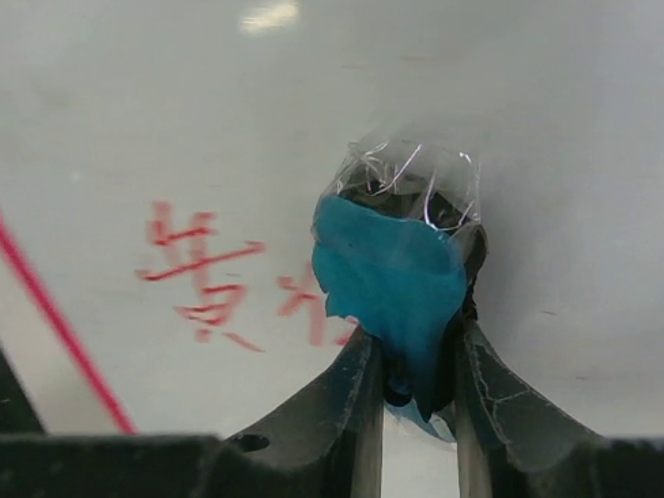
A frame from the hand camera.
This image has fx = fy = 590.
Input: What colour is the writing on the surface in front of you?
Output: Red
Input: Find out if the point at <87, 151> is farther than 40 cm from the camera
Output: no
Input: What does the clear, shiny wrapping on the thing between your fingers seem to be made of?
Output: Thin transparent plastic
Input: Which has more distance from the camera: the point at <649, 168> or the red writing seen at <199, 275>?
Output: The red writing seen at <199, 275> lies farther out.
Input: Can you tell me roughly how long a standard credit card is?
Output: A standard credit card is about 8.6 centimetres long.
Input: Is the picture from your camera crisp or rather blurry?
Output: Rather blurry
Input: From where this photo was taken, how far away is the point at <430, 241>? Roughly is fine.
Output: Somewhere near 11 cm.
